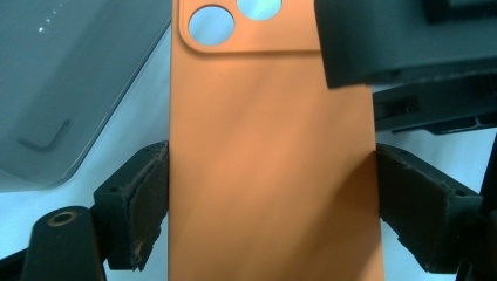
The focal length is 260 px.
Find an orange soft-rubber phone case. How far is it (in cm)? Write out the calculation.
Location: (270, 145)
Opposite edges: (169, 140), (374, 140)
Size in pixels = 374 − 169 = 205 px
Physical size ≈ 6.6 cm
Distance = focal length × physical size ÷ size in pixels = 260 × 6.6 ÷ 205 = 8.4 cm
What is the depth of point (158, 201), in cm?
7.5
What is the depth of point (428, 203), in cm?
6.3
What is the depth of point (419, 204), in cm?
6.6
